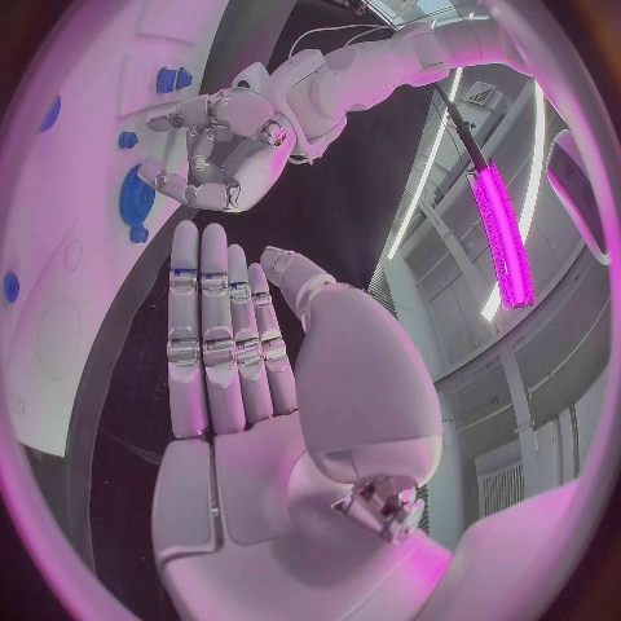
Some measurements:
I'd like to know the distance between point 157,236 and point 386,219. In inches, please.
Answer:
roughly 41.3in
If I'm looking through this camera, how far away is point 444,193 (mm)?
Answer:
roughly 2128mm
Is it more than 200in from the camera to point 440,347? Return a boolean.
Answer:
false
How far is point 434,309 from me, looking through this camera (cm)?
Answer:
roughly 231.3cm
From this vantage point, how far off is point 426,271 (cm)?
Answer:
roughly 246.1cm
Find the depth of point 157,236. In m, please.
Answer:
roughly 0.226m
